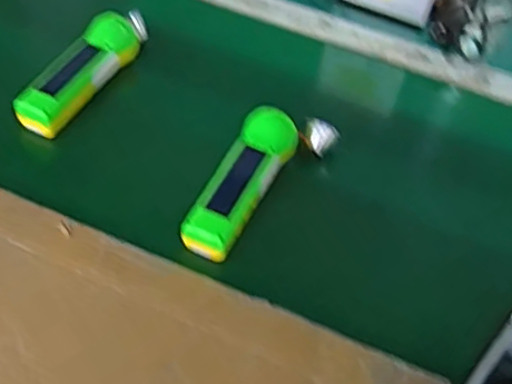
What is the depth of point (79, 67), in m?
0.68
